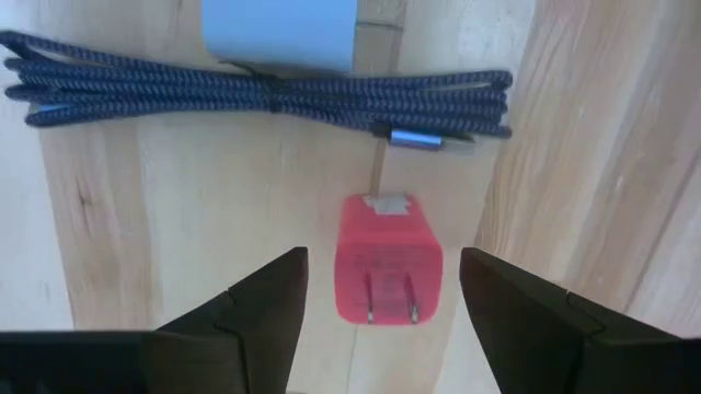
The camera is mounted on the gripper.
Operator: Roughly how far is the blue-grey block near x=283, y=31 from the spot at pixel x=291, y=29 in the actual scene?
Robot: 0.1 in.
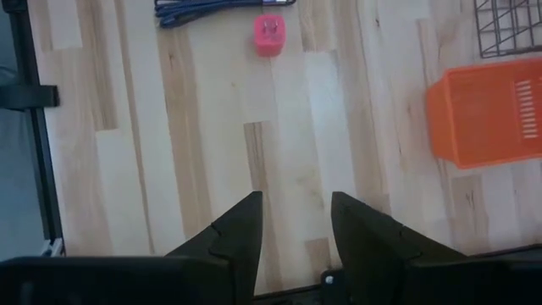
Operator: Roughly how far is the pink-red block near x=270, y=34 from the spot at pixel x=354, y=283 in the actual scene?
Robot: 11.1 in.
